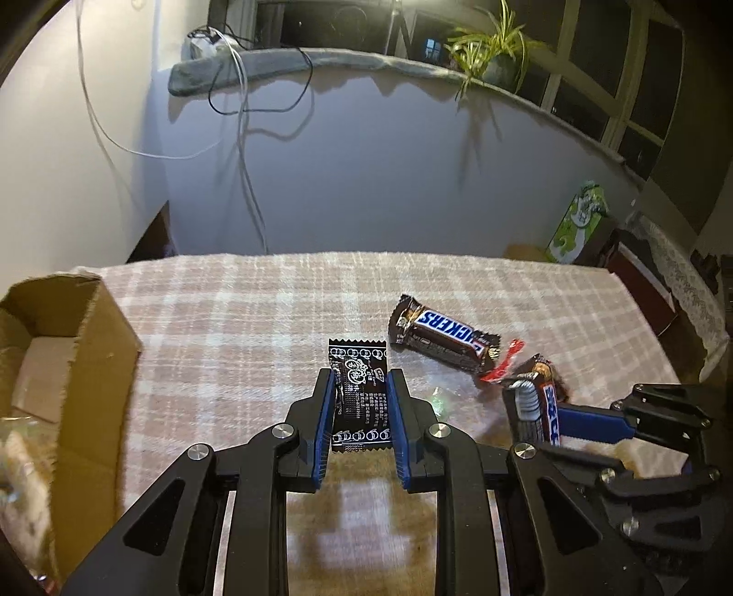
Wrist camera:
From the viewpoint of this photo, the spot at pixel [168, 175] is 0.481 m away.
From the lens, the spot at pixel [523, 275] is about 0.272 m away.
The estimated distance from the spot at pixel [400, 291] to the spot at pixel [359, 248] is 0.519 m.
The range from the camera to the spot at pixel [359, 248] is 0.727 m.
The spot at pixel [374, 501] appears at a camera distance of 0.122 m.
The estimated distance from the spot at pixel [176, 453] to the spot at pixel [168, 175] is 0.623 m.
